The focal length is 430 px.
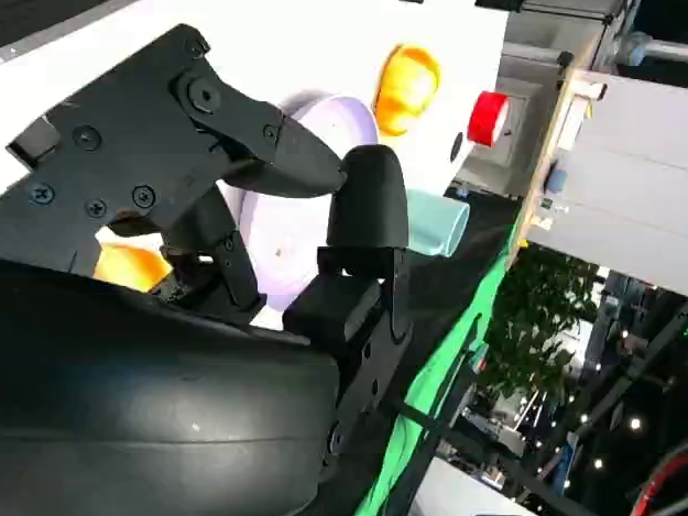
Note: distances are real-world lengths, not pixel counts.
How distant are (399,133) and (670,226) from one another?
95.10 inches

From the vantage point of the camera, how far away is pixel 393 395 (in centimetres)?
87.7

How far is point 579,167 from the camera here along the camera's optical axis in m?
2.253

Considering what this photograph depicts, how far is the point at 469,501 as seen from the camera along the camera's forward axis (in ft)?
7.469

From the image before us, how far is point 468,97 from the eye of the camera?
0.752m

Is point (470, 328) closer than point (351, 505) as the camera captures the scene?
No

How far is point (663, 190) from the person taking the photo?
214.0 centimetres

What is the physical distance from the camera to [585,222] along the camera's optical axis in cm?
245.1

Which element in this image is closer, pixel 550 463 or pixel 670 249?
pixel 670 249

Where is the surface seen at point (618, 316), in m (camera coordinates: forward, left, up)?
(4.269, -2.748, -0.586)

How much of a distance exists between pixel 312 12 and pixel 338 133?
4.24 inches

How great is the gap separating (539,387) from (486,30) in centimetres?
417.4

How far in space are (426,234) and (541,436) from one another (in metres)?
4.795

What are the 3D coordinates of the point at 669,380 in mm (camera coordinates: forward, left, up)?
(4125, -3173, -1193)

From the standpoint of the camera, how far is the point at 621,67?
227.0cm

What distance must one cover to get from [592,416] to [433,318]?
4.614 metres

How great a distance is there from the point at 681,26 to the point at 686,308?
2690 millimetres

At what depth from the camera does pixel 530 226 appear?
260.6 cm

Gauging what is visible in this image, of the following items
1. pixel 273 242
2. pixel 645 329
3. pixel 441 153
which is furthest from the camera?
pixel 645 329

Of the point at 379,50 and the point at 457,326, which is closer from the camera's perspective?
the point at 379,50

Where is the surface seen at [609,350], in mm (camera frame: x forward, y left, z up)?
(4374, -2728, -953)

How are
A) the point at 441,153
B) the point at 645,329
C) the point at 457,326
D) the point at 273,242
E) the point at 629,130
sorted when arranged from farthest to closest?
the point at 645,329 → the point at 629,130 → the point at 457,326 → the point at 441,153 → the point at 273,242

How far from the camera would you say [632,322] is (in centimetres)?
422.2
